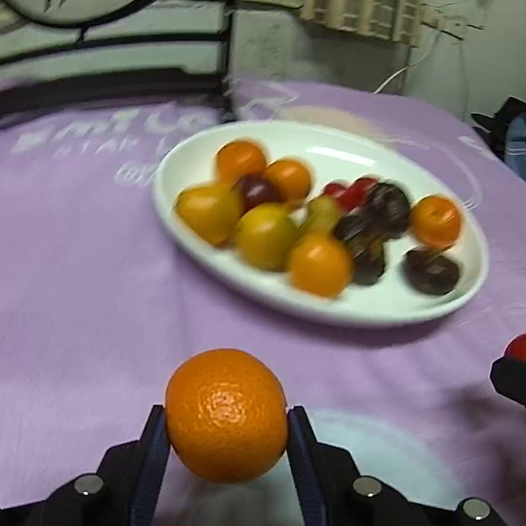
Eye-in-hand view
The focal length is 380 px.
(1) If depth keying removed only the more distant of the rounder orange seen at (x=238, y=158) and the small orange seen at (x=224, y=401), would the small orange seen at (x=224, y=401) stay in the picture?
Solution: Yes
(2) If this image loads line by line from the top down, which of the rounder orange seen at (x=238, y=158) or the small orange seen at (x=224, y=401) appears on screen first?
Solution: The rounder orange
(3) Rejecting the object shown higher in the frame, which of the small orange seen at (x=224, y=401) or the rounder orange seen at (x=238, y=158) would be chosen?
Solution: The small orange
